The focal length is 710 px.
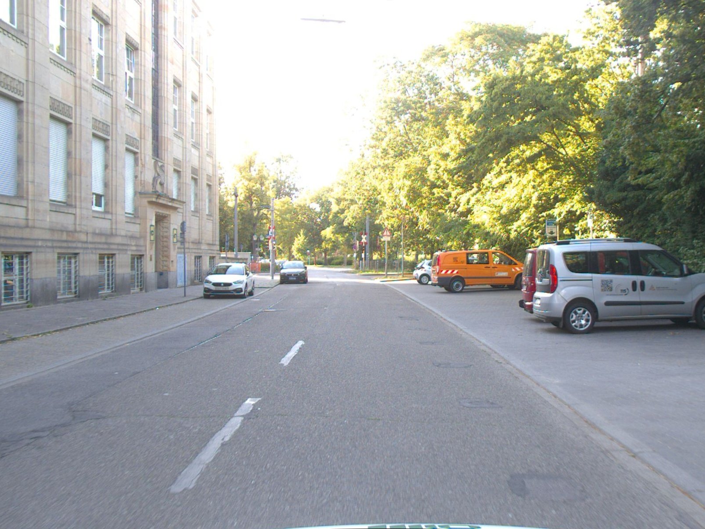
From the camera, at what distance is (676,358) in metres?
10.5

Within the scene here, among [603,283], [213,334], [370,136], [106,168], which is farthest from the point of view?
[370,136]

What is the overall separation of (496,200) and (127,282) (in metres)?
17.9

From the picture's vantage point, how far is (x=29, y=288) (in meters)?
21.3

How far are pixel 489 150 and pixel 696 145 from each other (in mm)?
8723

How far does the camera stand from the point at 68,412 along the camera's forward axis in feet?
24.8

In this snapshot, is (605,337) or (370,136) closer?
(605,337)

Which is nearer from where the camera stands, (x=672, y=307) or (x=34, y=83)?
(x=672, y=307)

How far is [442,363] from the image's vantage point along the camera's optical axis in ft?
35.1

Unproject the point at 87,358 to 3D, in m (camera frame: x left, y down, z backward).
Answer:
(4.39, 1.48, -12.02)

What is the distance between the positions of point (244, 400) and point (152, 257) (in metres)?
25.0

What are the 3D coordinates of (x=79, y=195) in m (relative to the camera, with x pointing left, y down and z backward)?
(9.29, -2.25, -24.68)

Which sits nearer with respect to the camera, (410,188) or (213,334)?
(213,334)

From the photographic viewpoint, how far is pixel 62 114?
23622 mm

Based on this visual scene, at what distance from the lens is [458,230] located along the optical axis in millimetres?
41366

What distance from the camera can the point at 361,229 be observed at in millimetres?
74680

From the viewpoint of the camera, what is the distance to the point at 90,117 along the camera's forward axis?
2541 cm

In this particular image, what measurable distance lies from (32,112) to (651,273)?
1763 centimetres

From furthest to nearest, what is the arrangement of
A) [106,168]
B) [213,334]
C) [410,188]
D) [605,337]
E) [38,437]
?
[410,188] → [106,168] → [213,334] → [605,337] → [38,437]

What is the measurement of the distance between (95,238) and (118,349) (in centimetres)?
1379

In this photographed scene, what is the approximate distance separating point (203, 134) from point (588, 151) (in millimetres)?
22723

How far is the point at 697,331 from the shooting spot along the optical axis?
13.7 metres

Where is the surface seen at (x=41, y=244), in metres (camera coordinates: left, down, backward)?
(9.27, -0.59, -21.73)
